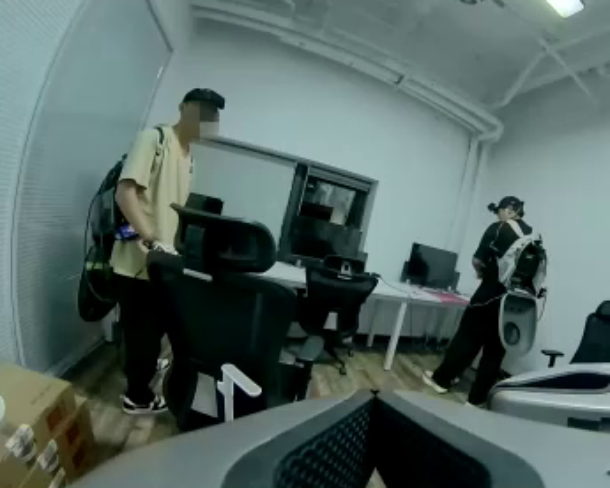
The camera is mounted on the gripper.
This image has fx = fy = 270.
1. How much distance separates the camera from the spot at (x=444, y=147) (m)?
~2.79 m
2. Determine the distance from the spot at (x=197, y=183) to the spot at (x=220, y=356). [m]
~2.14 m
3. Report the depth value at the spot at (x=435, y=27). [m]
~2.14 m
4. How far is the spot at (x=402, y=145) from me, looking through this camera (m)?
~2.72 m
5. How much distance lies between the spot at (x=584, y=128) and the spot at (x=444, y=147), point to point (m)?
~1.56 m
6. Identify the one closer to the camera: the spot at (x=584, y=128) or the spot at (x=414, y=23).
The spot at (x=584, y=128)
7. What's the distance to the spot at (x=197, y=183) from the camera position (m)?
~2.59 m
